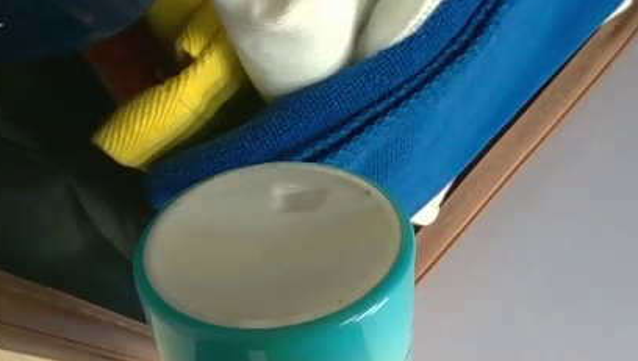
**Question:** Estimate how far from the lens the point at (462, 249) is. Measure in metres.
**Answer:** 0.432 m

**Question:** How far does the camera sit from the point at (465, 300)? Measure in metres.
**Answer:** 0.424 m

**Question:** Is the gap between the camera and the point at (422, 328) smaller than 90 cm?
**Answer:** yes

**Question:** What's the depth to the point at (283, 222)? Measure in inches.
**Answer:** 3.5 in

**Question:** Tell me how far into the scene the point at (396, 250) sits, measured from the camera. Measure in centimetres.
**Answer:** 8.2 cm

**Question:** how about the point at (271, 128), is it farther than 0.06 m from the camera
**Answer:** yes

